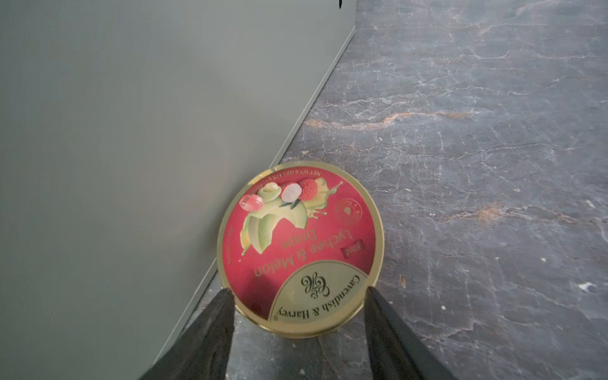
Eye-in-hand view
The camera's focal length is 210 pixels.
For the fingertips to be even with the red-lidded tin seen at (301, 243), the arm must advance 3.3 centimeters.
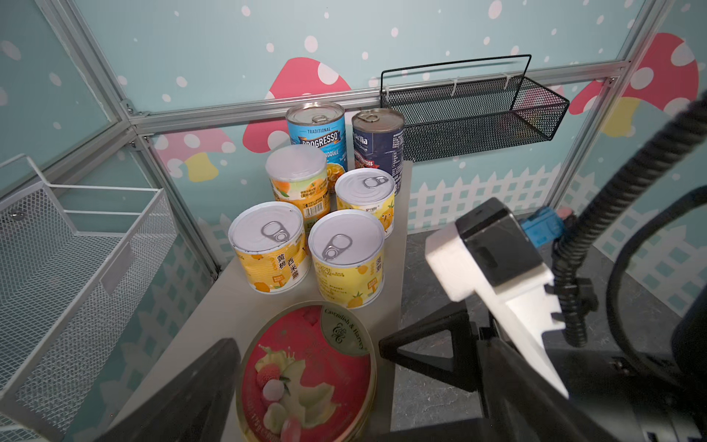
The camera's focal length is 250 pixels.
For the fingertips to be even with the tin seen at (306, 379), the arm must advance 4.1 centimeters.
